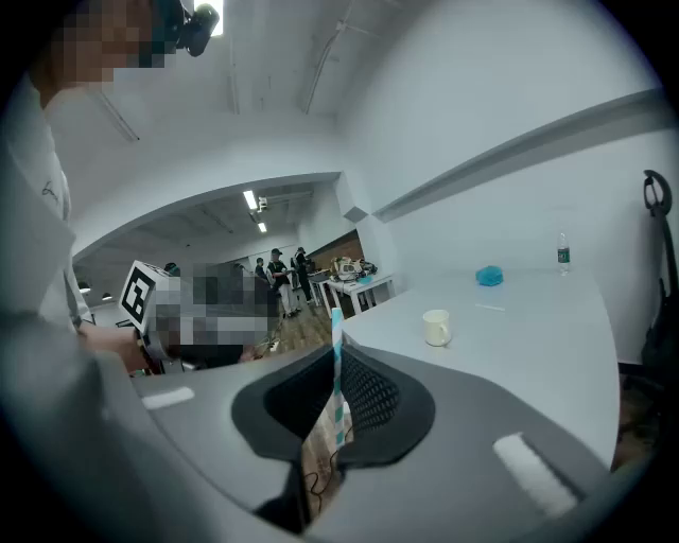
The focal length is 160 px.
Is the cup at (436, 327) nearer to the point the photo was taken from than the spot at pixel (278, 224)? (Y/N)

Y

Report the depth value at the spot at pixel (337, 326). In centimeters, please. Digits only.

11.9

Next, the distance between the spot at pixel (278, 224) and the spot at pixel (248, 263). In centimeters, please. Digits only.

176.8

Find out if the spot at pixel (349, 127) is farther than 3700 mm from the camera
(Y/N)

N

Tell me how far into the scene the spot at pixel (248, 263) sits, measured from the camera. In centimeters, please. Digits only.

517.5

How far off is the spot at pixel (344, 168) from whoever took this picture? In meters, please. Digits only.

1.801

